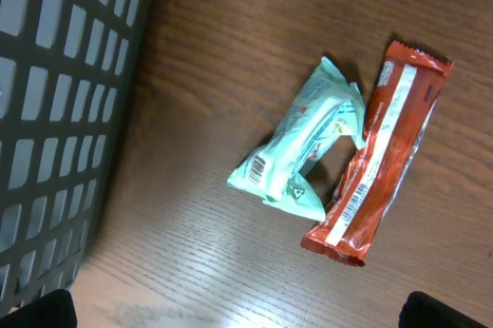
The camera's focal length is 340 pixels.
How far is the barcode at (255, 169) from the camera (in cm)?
27.5
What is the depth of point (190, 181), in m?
0.309
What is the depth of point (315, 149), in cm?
27.3
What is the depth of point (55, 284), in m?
0.256
